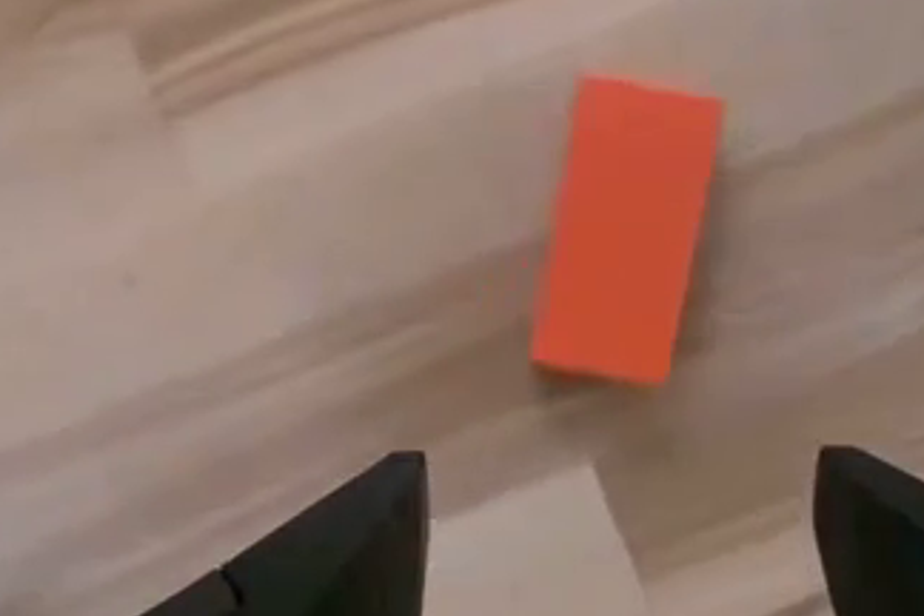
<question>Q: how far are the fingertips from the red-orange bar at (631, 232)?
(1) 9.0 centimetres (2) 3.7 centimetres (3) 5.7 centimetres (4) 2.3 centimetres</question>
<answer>(1) 9.0 centimetres</answer>
